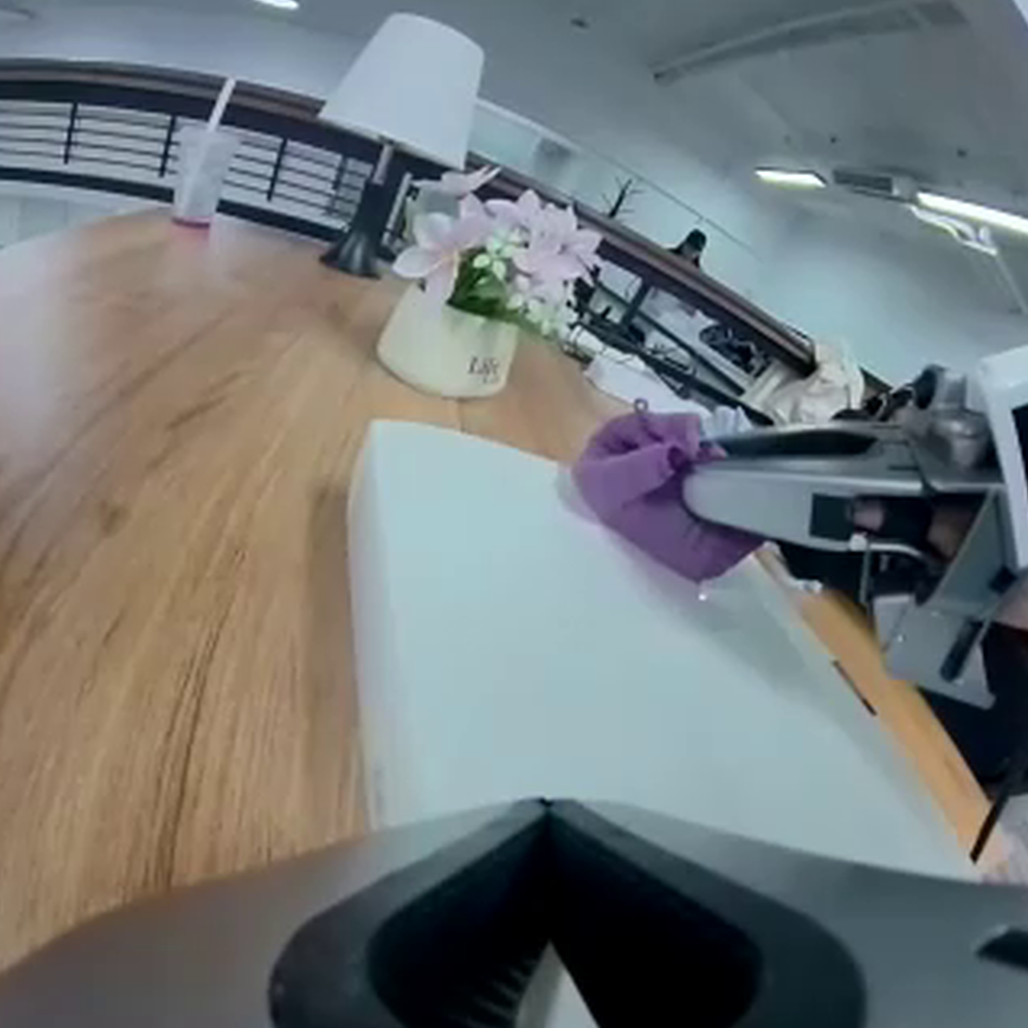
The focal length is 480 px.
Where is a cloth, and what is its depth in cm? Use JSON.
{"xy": [633, 462], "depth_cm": 21.9}
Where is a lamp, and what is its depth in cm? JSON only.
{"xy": [410, 114], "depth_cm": 50.0}
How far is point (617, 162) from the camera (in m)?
4.60
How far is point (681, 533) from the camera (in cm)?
22.1
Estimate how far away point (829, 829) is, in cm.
14.7
